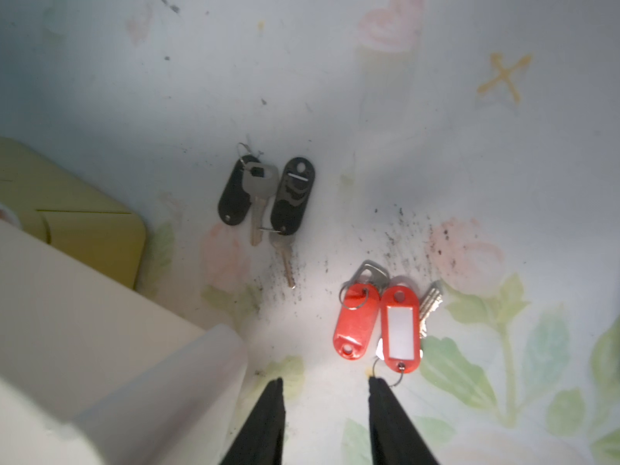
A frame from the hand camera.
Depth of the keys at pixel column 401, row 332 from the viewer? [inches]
About 6.0in.
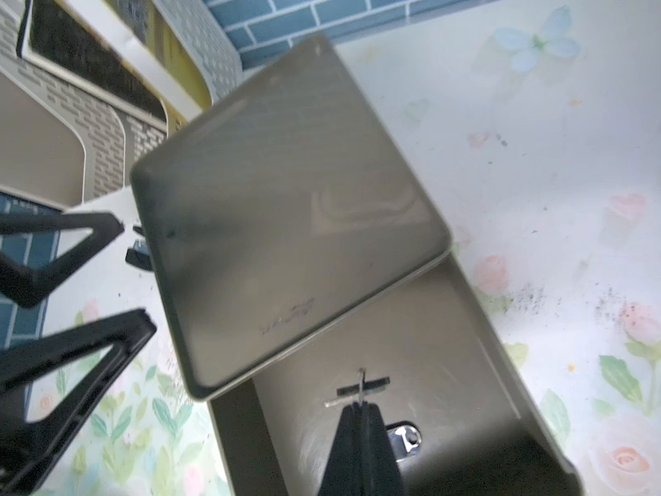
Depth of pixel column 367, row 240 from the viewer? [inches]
About 7.4in.
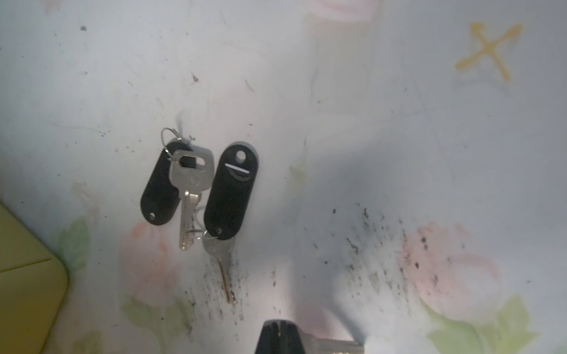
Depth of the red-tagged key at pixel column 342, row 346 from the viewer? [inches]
About 5.1in.
